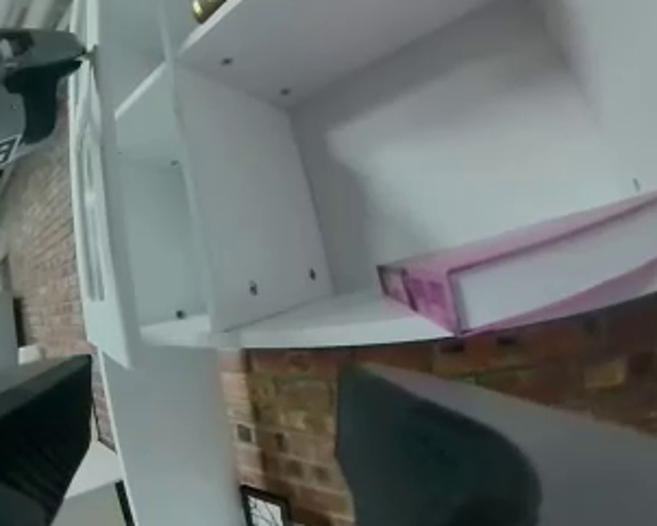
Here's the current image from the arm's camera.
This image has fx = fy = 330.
**How far away does the point at (499, 190) sit from the point where this was shot?**
about 40.2 cm

**How far away does the point at (194, 220) sit from the point where this was shot?**
about 29.6 cm

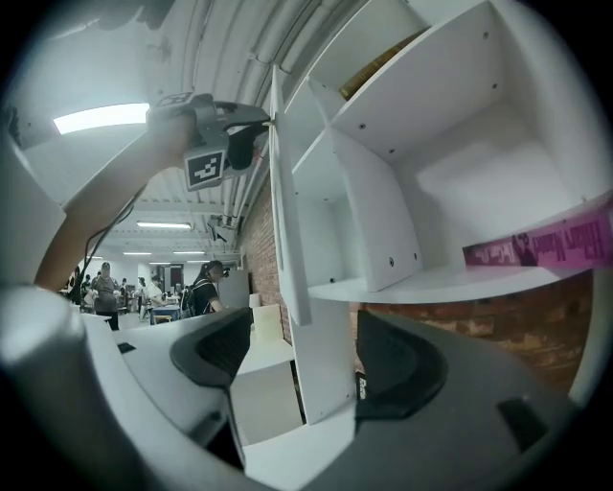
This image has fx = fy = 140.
**How far away does the point at (196, 223) sit from the point where this was shot?**
about 319.3 cm

**How far away does the point at (433, 200) sit from the point where this was shot?**
about 27.8 cm

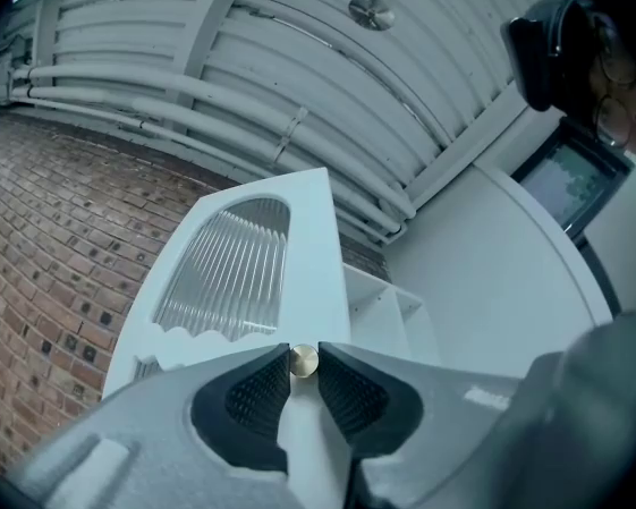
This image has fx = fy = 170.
**How far away does the point at (382, 201) sit from the point where this was shot?**
about 144.9 cm

**How far away does the point at (415, 279) sit from the point where this was shot?**
about 119.1 cm

